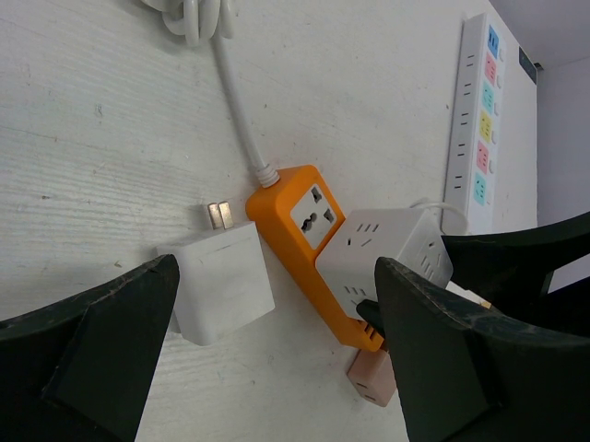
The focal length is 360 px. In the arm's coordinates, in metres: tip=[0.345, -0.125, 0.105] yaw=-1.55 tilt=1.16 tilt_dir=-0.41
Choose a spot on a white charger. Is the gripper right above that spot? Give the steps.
White charger: pixel (404, 235)
Going straight down, the gripper lands at: (204, 264)
Error right in the image ~ 0.101 m
Error up in the image ~ 0.018 m
Image right, in the arm's axes = (cos(yaw), sin(yaw)) = (cos(-1.55), sin(-1.55)) = (0.021, -1.000)
Image up, in the arm's axes = (-sin(yaw), cos(yaw)) = (1.000, 0.021)
Move = error right * image right + error up * image up = 0.101 * (0.021, -1.000) + 0.018 * (1.000, 0.021) = (0.020, -0.101) m
Goal = tip + move = (0.345, -0.125) + (0.020, -0.101) = (0.365, -0.226) m
Distance to move = sqrt(0.020**2 + (-0.101)**2) = 0.103 m
Lined up (within 0.02 m)? 0.103 >= 0.02, so no
